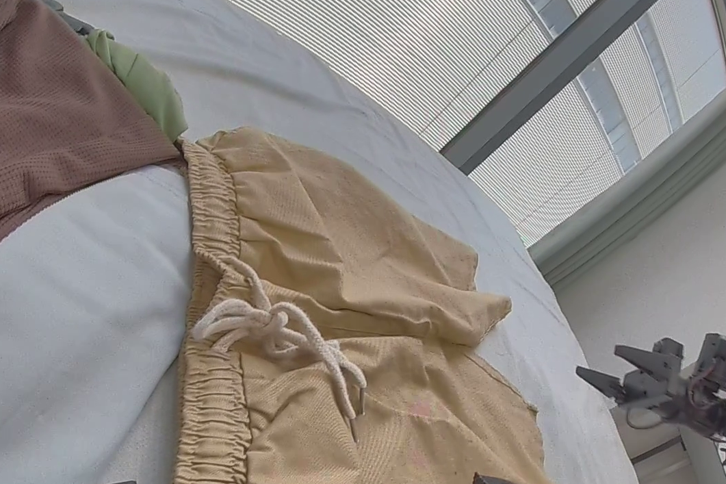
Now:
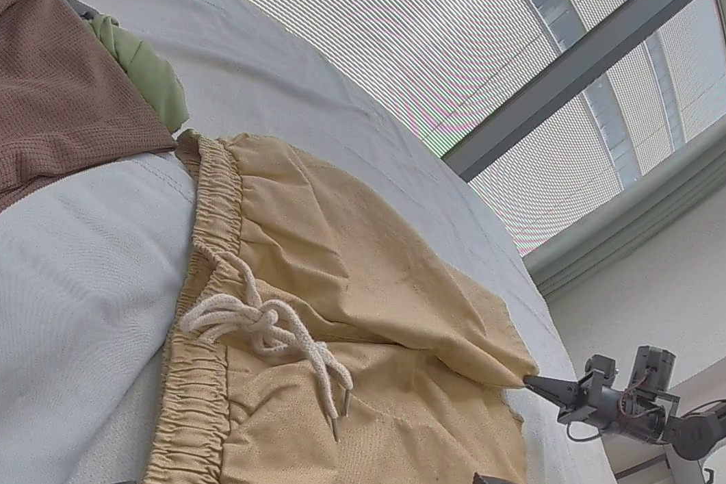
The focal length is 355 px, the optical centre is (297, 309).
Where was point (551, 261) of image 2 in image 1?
[557, 250]
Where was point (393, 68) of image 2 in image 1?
[386, 66]
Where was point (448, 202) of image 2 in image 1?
[450, 196]
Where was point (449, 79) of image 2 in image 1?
[443, 73]
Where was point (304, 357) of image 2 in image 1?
[318, 359]
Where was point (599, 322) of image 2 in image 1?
[607, 308]
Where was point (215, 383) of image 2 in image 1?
[232, 392]
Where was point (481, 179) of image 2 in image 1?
[481, 171]
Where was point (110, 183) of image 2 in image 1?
[117, 198]
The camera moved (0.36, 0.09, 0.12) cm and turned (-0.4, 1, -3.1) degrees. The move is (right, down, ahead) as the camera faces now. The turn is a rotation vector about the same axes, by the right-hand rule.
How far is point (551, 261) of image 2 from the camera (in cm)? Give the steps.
In image 1: (557, 250)
Lens distortion: too large to triangulate
Estimated depth ≈ 161.0 cm
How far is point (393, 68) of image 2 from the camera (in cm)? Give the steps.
In image 1: (386, 66)
Lens distortion: too large to triangulate
Estimated depth ≈ 108.5 cm
